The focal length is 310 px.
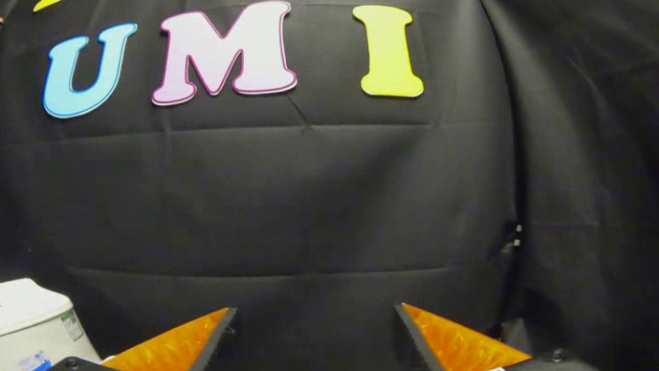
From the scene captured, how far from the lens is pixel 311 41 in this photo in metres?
0.698

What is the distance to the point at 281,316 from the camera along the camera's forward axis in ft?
2.144

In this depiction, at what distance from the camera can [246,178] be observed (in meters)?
0.668

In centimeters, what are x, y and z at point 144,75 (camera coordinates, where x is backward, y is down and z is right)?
(-65.3, -32.2, -46.8)

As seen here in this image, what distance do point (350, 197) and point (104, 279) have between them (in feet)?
2.147

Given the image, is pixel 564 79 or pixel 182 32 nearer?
pixel 564 79

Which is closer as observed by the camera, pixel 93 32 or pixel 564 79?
pixel 564 79

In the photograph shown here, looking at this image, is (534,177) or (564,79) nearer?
(564,79)

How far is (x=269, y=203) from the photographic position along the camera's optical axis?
0.669m

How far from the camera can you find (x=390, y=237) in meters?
0.693

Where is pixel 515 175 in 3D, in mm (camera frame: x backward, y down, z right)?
(-730, -28, 493)

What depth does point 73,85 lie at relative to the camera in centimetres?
61.8

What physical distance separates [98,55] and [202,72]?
1.191 feet

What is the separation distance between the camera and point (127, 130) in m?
0.641

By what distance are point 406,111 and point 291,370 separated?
2.577ft

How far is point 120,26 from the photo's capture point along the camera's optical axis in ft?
2.122

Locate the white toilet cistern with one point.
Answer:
[0, 330]

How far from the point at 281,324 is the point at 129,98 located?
2.400ft
